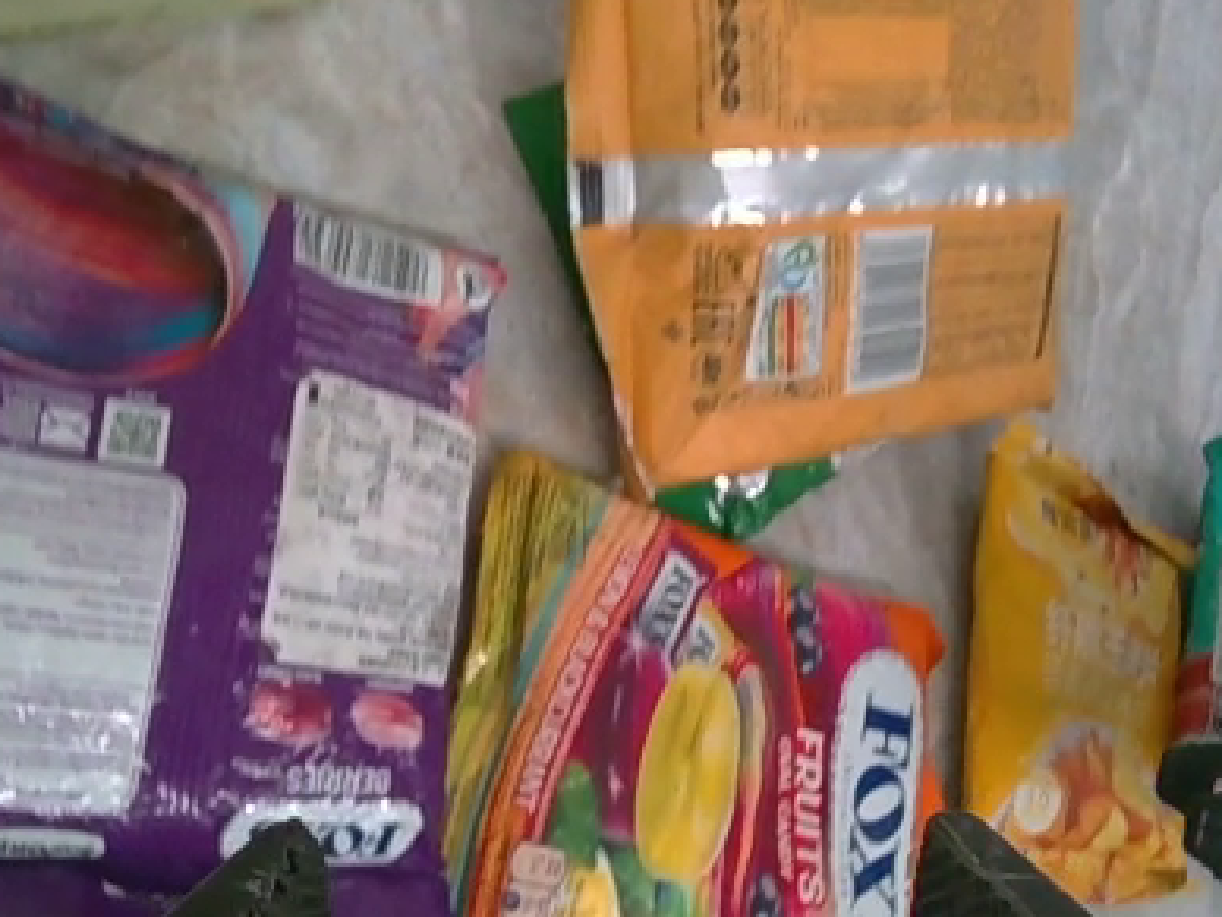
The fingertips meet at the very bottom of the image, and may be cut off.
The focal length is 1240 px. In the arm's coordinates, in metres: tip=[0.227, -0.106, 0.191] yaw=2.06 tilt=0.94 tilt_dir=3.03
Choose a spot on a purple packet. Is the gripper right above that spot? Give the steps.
Purple packet: pixel (105, 530)
Going straight down, the gripper lands at: (78, 822)
Offset right in the image ≈ -0.001 m
Offset up in the image ≈ 0.051 m
Image right, in the arm's axes = (cos(yaw), sin(yaw)) = (cos(2.06), sin(2.06)) = (-0.470, 0.883)
Image up, in the arm's axes = (-sin(yaw), cos(yaw)) = (-0.883, -0.470)
Move = offset right · image right + offset up · image up = -0.001 · (-0.470, 0.883) + 0.051 · (-0.883, -0.470) = (-0.045, -0.025) m
Target = tip + move = (0.227, -0.106) + (-0.045, -0.025) = (0.182, -0.131) m
Distance to move = √((-0.045)² + (-0.025)²) = 0.051 m
Lined up (within 0.02 m)? 0.051 ≥ 0.02, so no
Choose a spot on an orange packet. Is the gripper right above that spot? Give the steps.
Orange packet: pixel (829, 168)
Going straight down, the gripper lands at: (78, 822)
Offset right in the image ≈ 0.159 m
Offset up in the image ≈ 0.157 m
Image right, in the arm's axes = (cos(yaw), sin(yaw)) = (cos(2.06), sin(2.06)) = (-0.470, 0.883)
Image up, in the arm's axes = (-sin(yaw), cos(yaw)) = (-0.883, -0.470)
Move = offset right · image right + offset up · image up = 0.159 · (-0.470, 0.883) + 0.157 · (-0.883, -0.470) = (-0.213, 0.067) m
Target = tip + move = (0.227, -0.106) + (-0.213, 0.067) = (0.014, -0.039) m
Distance to move = √((-0.213)² + 0.067²) = 0.223 m
Lined up (within 0.02 m)? 0.223 ≥ 0.02, so no
